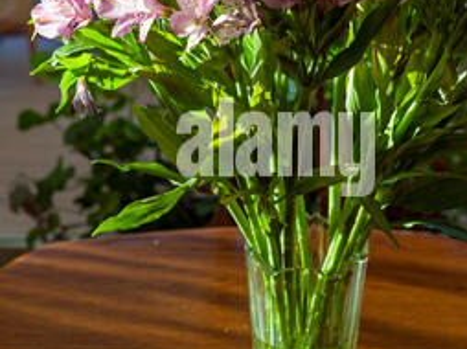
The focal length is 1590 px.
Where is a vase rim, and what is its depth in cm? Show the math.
Position in the image: (311, 267)
Edge pixels: (247, 258), (366, 263)
Span in pixels = sqrt((366 - 247)**2 + (263 - 258)**2) = 119 px
Actual span ~ 11.7 cm
Distance = focal length * actual span / span in pixels = 1590 * 11.7 / 119 = 156.3 cm
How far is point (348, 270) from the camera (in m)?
1.554
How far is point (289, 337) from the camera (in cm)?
156.6
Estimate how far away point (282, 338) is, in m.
1.570
